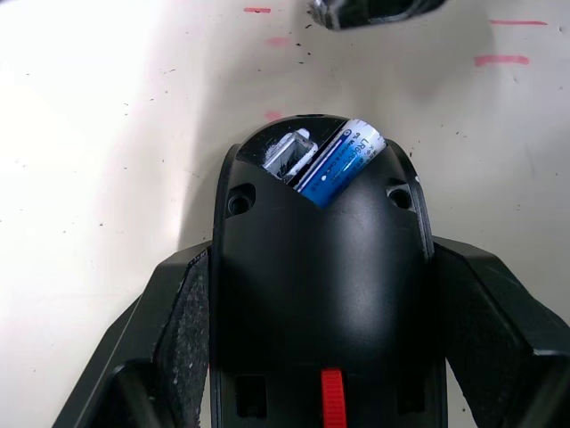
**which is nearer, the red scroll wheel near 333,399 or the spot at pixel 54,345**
red scroll wheel near 333,399

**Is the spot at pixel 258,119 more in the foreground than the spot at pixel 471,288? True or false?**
False.

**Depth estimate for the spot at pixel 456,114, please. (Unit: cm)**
12.2

